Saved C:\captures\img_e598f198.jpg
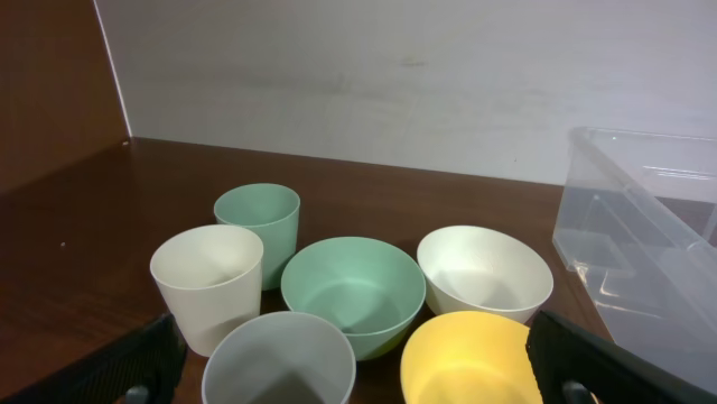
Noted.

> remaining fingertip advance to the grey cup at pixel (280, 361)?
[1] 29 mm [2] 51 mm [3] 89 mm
[3] 89 mm
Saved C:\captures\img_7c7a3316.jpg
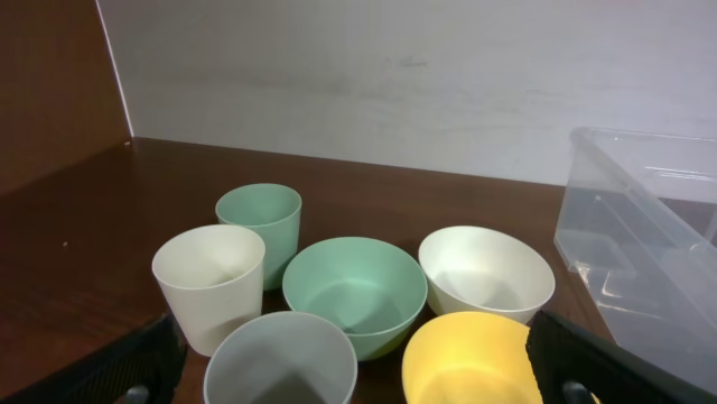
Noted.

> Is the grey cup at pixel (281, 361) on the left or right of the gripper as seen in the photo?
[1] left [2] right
[1] left
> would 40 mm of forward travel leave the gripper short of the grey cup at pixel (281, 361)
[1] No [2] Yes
[2] Yes
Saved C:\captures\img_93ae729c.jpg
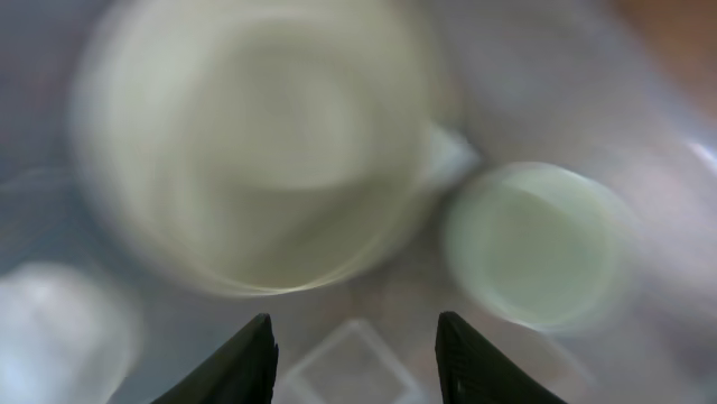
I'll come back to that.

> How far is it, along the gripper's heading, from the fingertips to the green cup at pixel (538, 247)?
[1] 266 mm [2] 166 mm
[2] 166 mm
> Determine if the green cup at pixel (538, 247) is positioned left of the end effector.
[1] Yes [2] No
[2] No
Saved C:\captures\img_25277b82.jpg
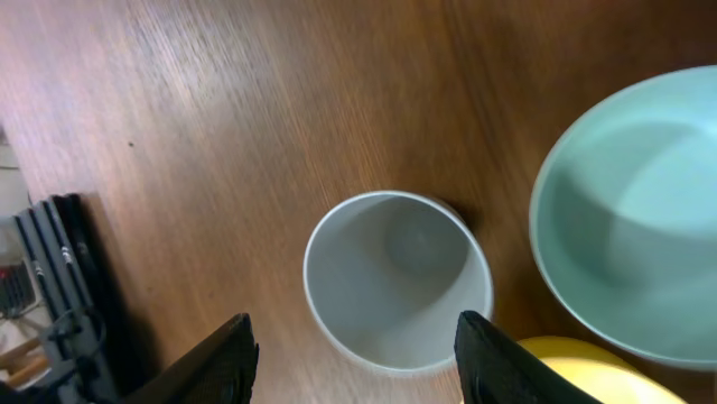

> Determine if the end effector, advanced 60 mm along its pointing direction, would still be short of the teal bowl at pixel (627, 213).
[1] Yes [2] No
[1] Yes
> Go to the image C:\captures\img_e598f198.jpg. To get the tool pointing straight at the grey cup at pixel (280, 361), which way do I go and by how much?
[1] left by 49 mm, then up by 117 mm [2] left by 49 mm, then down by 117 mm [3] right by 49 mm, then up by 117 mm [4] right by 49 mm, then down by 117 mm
[2] left by 49 mm, then down by 117 mm
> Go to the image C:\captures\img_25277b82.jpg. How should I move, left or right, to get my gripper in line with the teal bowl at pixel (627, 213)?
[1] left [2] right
[2] right
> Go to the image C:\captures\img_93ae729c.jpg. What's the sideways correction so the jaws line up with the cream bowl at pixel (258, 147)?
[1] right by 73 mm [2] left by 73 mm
[2] left by 73 mm
